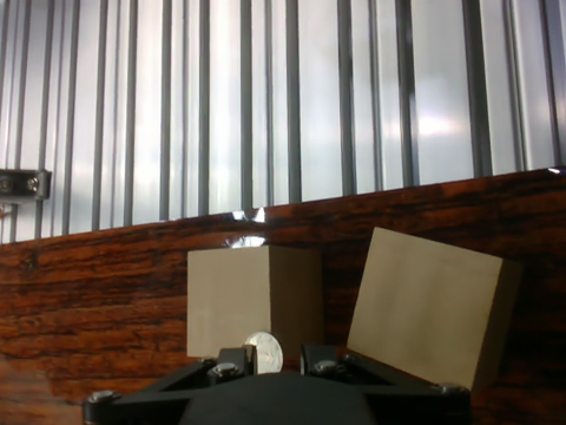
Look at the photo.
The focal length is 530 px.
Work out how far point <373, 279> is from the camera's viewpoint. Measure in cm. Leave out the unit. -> 25.1
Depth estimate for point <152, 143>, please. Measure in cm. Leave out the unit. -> 42.9
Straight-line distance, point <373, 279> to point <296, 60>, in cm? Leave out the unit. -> 17.9
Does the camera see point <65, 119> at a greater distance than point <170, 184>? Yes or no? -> yes
